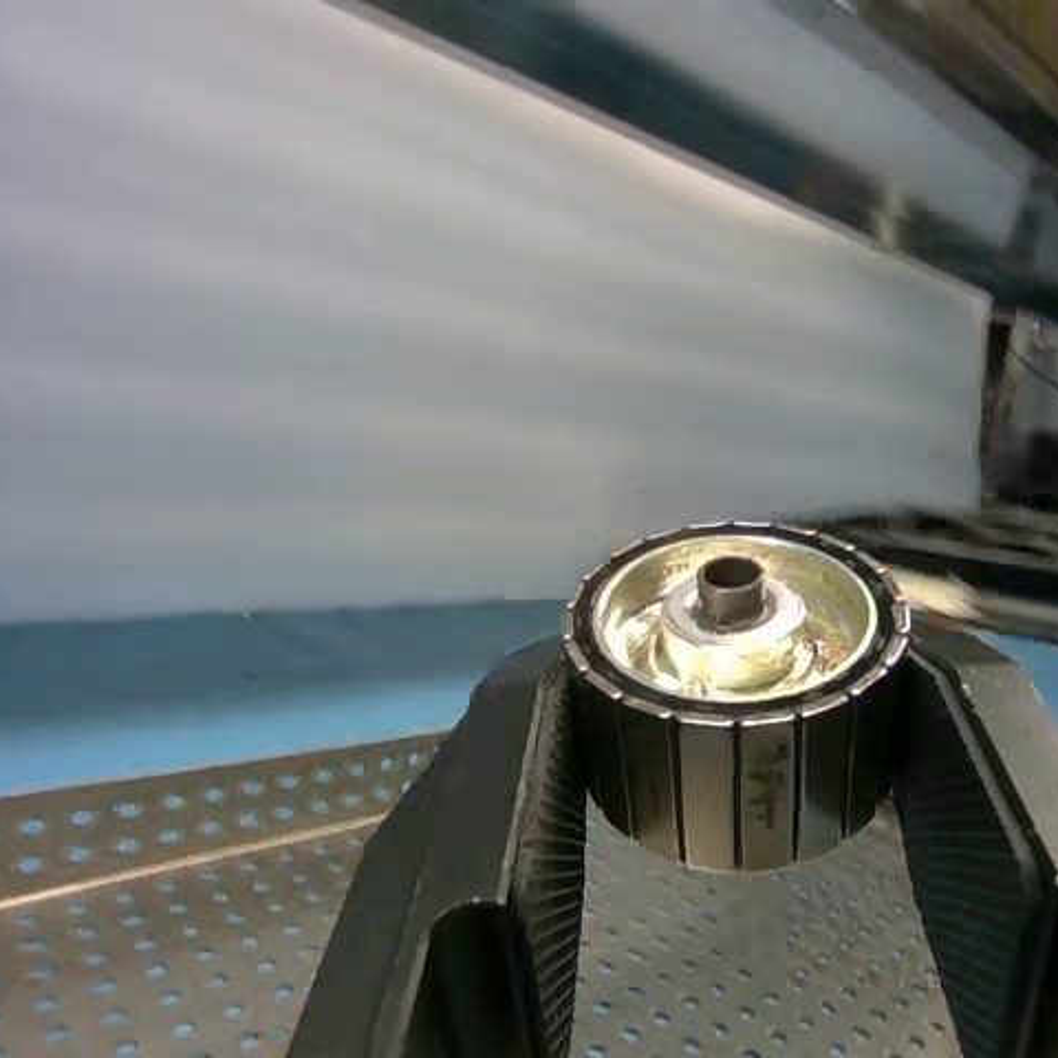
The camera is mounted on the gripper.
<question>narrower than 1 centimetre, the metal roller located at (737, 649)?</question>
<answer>No.</answer>
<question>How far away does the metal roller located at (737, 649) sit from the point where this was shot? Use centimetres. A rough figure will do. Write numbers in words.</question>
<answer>Nine centimetres.</answer>
